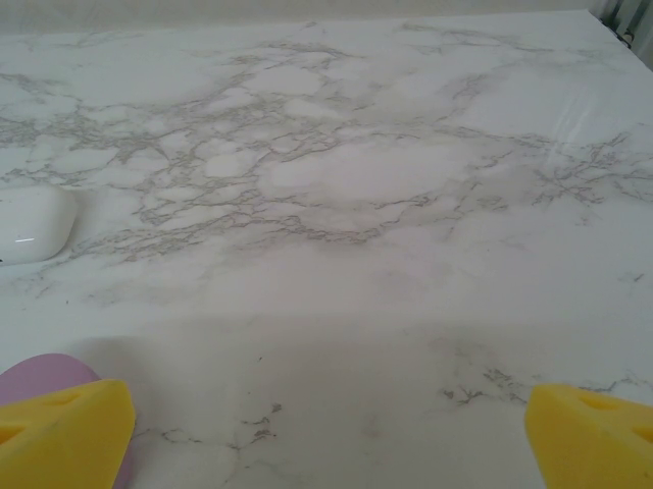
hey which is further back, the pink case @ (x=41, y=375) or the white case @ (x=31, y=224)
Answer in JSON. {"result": "white case"}
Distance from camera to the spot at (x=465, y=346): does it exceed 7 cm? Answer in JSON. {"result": true}
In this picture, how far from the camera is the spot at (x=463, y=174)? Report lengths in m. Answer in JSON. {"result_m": 0.234}
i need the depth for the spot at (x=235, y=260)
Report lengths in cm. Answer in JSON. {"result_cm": 19.9}
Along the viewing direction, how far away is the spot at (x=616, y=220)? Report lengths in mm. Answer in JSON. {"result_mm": 208}
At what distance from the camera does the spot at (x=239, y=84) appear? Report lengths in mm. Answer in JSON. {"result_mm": 304}
